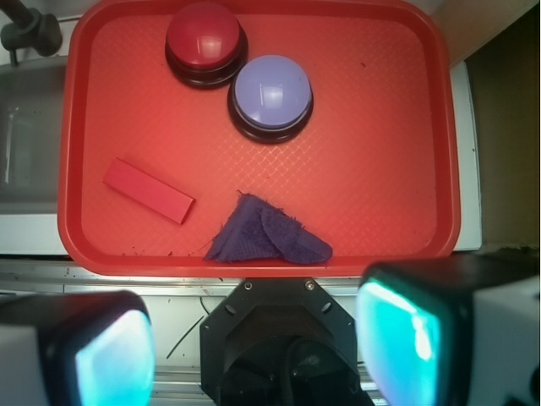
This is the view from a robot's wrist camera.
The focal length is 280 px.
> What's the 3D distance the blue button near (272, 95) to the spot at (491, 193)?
253 mm
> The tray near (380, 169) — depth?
288 mm
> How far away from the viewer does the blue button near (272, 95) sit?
256 mm
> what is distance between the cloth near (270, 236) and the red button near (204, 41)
195 mm
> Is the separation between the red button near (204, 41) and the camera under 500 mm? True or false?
true
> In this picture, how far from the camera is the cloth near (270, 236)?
264 mm
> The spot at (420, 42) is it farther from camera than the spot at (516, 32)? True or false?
true
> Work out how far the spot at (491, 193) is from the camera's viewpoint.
279 mm
